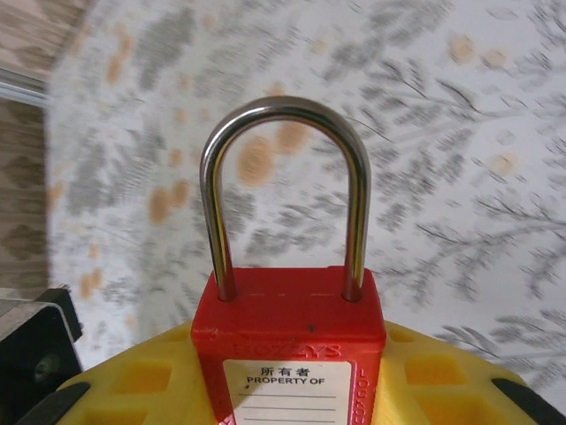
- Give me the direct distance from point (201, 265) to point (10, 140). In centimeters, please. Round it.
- 62 cm
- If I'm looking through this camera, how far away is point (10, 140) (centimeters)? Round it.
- 68 cm
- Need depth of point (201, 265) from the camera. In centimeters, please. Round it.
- 32 cm
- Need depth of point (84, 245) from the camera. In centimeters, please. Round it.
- 50 cm
